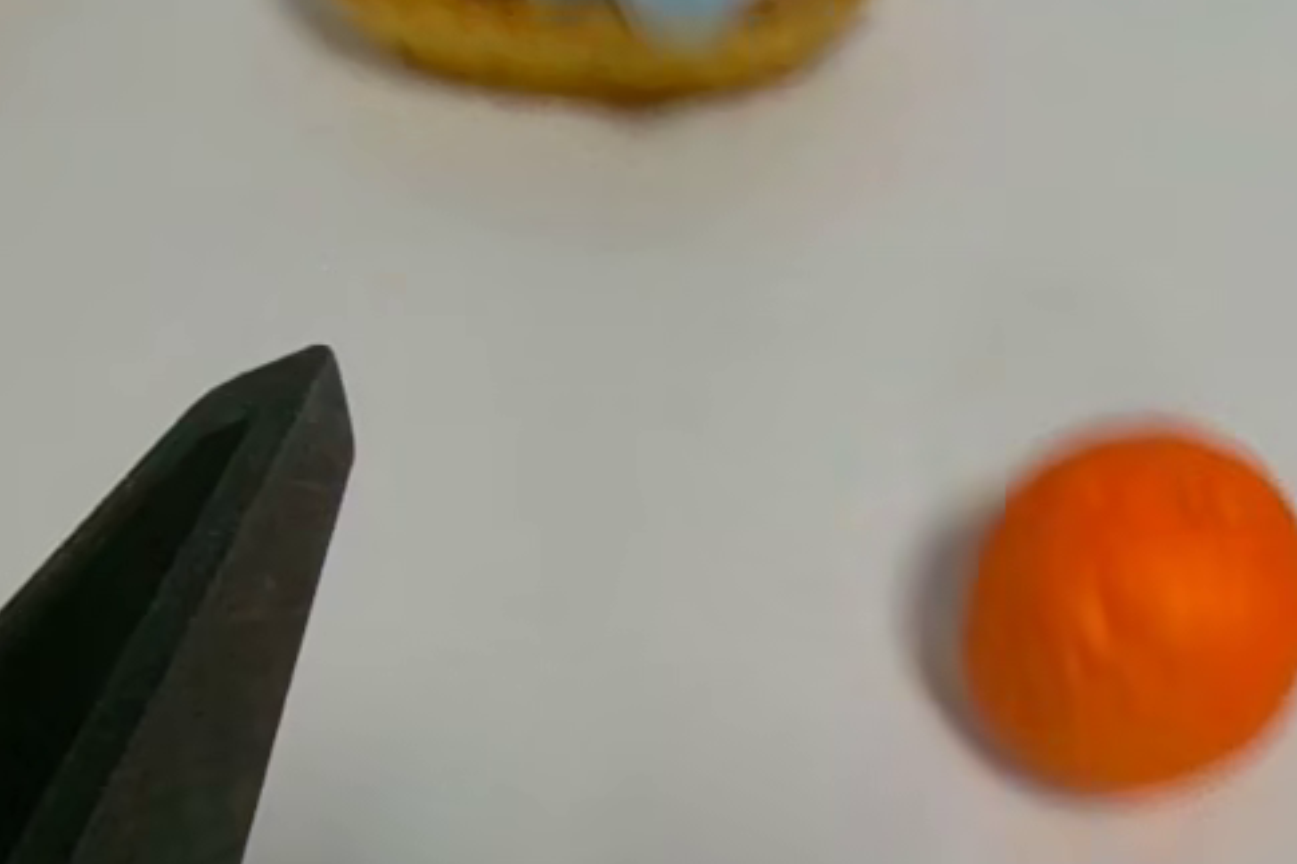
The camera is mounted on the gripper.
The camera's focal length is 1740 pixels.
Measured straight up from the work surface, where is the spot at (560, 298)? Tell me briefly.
Its height is 0.0 centimeters.
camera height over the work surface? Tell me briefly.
It's 34.5 centimeters up.
